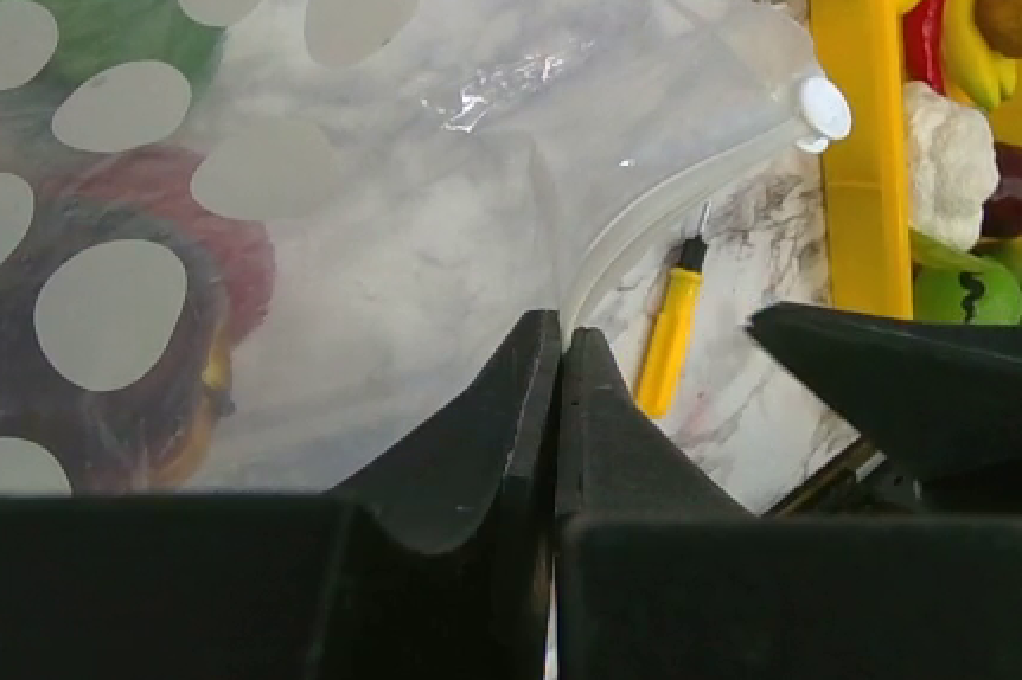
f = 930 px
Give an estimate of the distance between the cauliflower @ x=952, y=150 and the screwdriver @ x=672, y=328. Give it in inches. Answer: Around 8.5 in
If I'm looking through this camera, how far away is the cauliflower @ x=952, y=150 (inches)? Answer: Around 22.5 in
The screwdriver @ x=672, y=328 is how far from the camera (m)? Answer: Around 0.502 m
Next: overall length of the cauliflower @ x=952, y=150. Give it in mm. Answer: Around 93 mm
